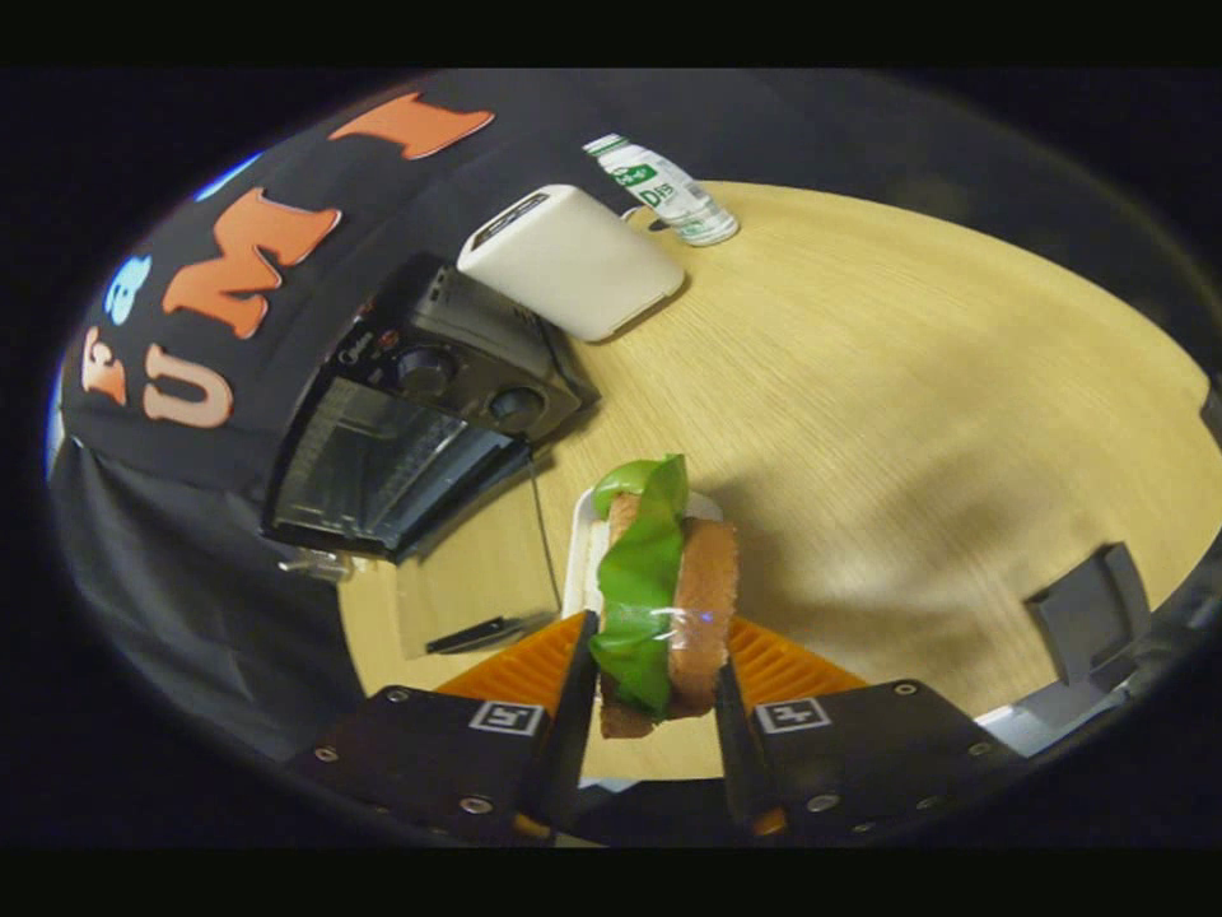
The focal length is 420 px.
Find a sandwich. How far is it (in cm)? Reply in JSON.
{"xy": [656, 670], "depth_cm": 10.3}
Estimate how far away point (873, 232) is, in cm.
23.6
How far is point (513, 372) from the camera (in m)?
0.256
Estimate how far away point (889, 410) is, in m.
0.199
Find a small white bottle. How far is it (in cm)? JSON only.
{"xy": [649, 176], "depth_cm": 25.5}
